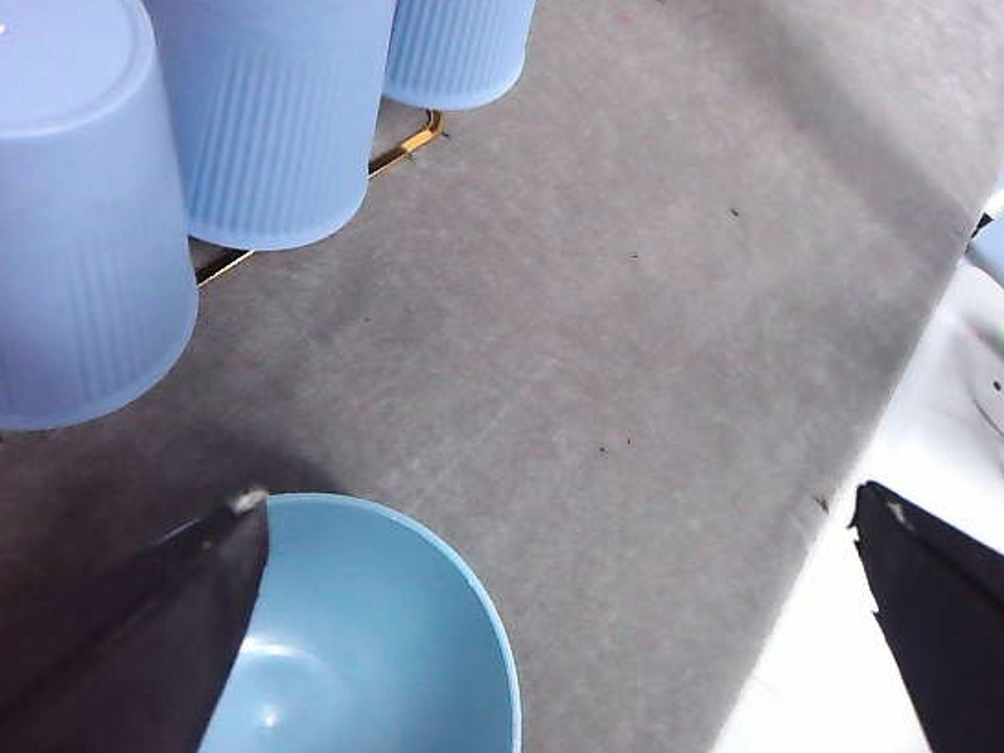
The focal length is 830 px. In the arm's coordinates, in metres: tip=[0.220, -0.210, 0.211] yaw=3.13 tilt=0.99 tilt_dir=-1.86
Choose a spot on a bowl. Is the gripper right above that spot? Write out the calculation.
Bowl: at (358, 641)
Going straight down, the gripper lands at: (354, 694)
Offset right in the image ~ -0.001 m
Offset up in the image ~ 0.014 m
Image right, in the arm's axes = (cos(yaw), sin(yaw)) = (cos(3.13), sin(3.13)) = (-1.000, 0.012)
Image up, in the arm's axes = (-sin(yaw), cos(yaw)) = (-0.012, -1.000)
Move = offset right * image right + offset up * image up = -0.001 * (-1.000, 0.012) + 0.014 * (-0.012, -1.000) = (0.001, -0.014) m
New position = tip + move = (0.220, -0.210) + (0.001, -0.014) = (0.221, -0.224) m
Distance to move = sqrt(0.001**2 + (-0.014)**2) = 0.014 m
Lined up (within 0.02 m)? 0.014 < 0.02, so yes
